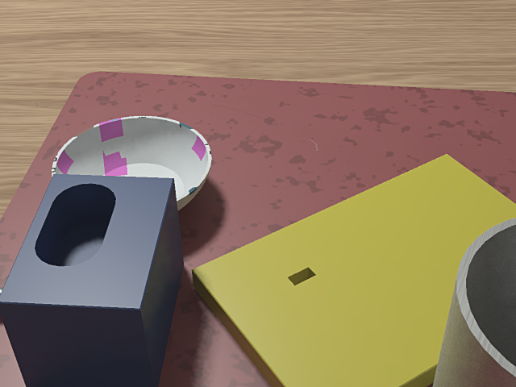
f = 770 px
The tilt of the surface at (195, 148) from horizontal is 62°.
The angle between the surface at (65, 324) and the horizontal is 90°.
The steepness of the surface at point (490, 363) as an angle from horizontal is 90°.
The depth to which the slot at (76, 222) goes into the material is 0.9 inches.
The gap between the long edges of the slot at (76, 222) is 1.1 inches.
